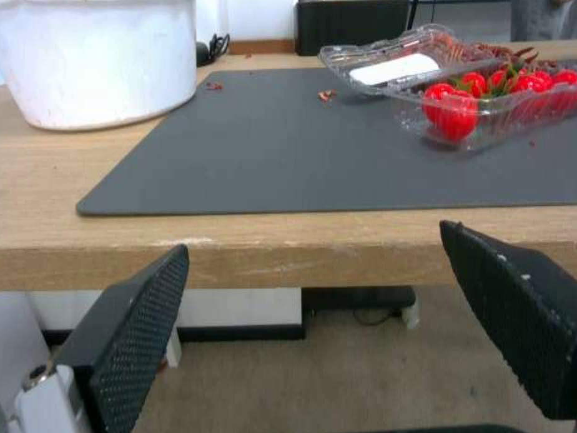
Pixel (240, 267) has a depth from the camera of 0.162 m.
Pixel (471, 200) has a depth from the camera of 0.182 m.
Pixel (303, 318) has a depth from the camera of 1.139 m.
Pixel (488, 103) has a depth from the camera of 0.219 m.
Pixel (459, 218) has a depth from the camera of 0.169 m.
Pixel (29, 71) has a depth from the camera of 0.275 m.
